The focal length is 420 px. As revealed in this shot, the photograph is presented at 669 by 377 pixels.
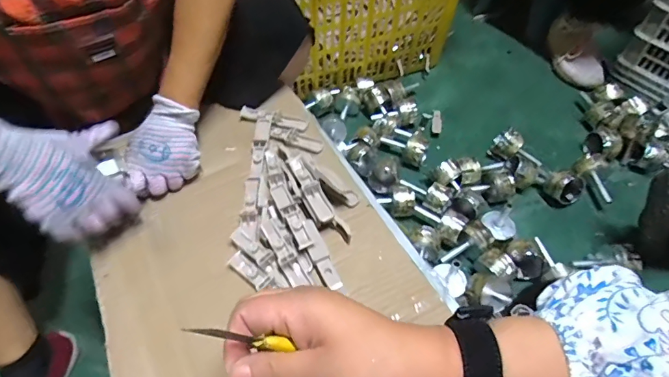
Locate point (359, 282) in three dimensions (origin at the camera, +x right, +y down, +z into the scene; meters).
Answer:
(0.027, 0.103, 0.463)

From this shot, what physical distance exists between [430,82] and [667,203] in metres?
0.625

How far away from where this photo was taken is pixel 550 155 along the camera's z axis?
0.987 m

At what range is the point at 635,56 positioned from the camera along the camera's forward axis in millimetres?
1083

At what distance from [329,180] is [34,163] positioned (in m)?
0.314

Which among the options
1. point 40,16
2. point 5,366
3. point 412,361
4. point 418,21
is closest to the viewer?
point 412,361

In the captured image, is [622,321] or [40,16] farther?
[40,16]

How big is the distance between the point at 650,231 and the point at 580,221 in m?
0.120

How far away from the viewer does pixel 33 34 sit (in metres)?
0.456

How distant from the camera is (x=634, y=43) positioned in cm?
107.3

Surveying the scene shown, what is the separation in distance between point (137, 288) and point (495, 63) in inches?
42.42

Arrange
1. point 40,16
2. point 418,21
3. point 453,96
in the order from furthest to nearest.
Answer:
1. point 453,96
2. point 418,21
3. point 40,16

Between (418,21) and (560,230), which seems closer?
(560,230)

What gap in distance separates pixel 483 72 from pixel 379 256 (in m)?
0.863

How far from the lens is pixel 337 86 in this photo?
1080mm

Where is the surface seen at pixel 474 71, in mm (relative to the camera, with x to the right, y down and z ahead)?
(379, -319, 1163)

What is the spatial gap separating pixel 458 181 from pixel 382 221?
40.6cm

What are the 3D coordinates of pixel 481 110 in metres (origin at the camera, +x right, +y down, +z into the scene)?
(0.381, -0.203, 1.113)

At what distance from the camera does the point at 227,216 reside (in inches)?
21.06

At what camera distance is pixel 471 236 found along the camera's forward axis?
782 mm

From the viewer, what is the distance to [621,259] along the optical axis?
0.753 meters

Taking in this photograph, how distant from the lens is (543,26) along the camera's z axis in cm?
123.6

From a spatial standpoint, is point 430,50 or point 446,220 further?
point 430,50
